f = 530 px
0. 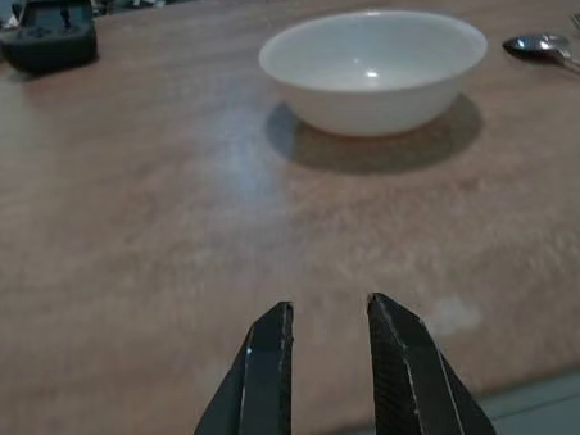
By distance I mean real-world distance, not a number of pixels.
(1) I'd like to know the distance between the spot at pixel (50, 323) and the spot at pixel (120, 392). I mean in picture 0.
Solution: Approximately 6.0cm.
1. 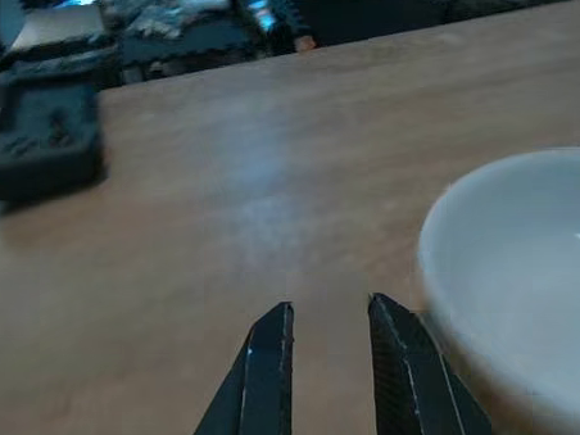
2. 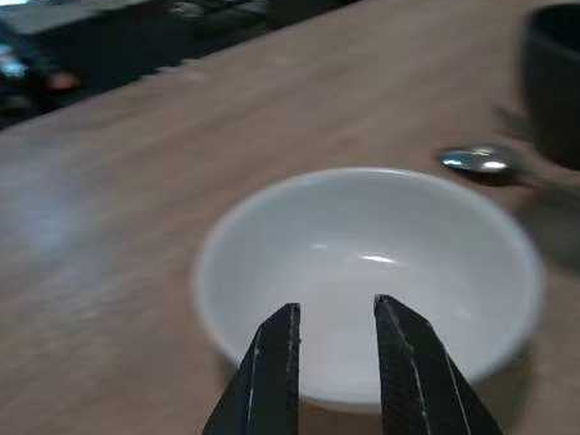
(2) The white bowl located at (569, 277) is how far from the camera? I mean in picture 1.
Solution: The white bowl located at (569, 277) sits about 23.2cm away.
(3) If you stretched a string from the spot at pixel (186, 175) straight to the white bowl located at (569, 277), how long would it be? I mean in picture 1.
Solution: About 24.6cm.
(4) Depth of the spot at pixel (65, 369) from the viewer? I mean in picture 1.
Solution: Looks like 23.5cm.
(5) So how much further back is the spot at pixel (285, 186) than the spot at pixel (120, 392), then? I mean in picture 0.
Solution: Around 11.4cm deeper.
